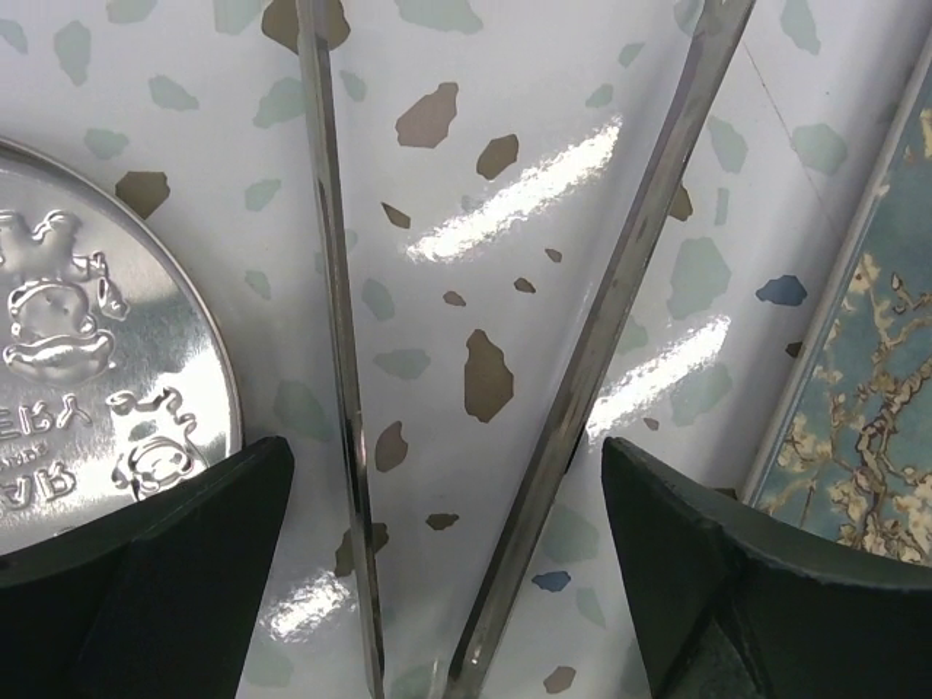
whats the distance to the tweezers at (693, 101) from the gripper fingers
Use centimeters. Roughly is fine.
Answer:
Around 12 centimetres
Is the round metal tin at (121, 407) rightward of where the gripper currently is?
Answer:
No
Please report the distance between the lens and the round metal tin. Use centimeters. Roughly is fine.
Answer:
Around 14 centimetres
